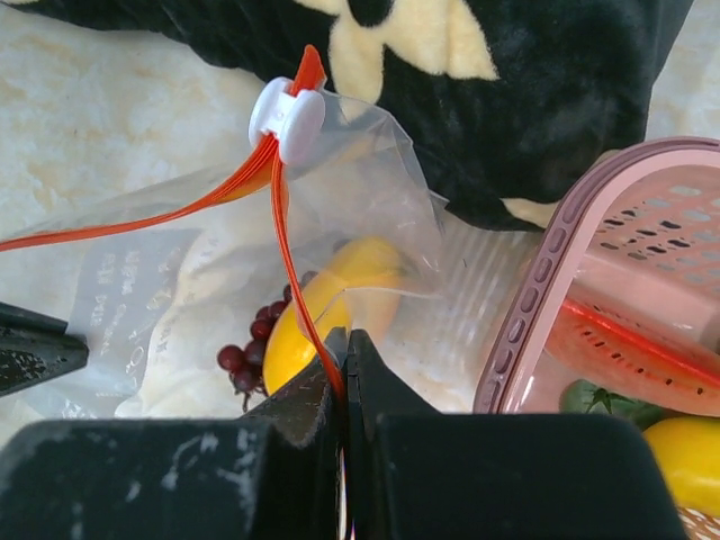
Prompt: i need the depth for pixel (582, 365)
(Unit: mm)
Response: about 323 mm

Prompt: pixel (624, 96) vs pixel (623, 331), which is further away
Response: pixel (623, 331)

Prompt: Could you check if pixel (489, 169) is closer to the camera than 100 mm? Answer yes or no.
Response: no

Prompt: Quick one: depth of pixel (186, 320)? (Unit: mm)
Response: about 387 mm

